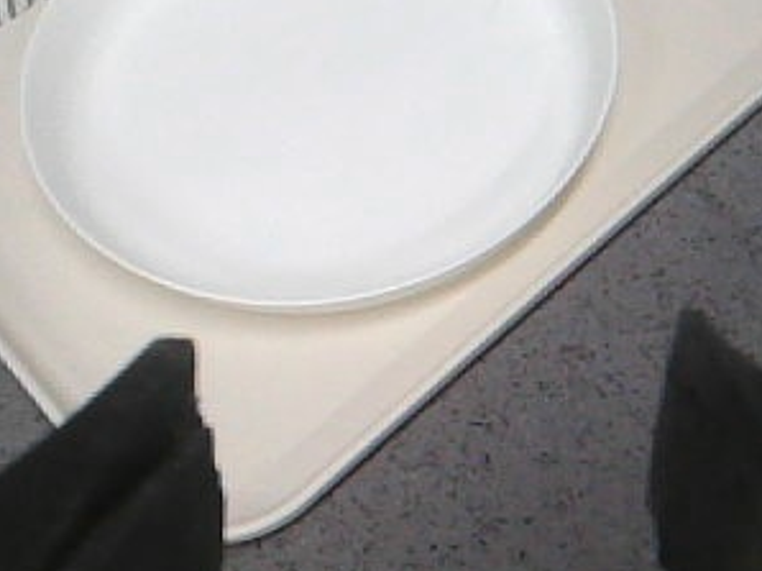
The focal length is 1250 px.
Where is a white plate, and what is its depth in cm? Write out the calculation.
Location: (323, 75)
Edge pixels: (24, 79), (614, 79)
Span in the image = 614 - 24 = 590 px
Real span ≈ 18.2 cm
Distance = focal length * real span / span in the image = 1250 * 18.2 / 590 = 38.6 cm
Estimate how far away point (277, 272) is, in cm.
35.8
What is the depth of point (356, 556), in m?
0.310
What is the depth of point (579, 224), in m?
0.363
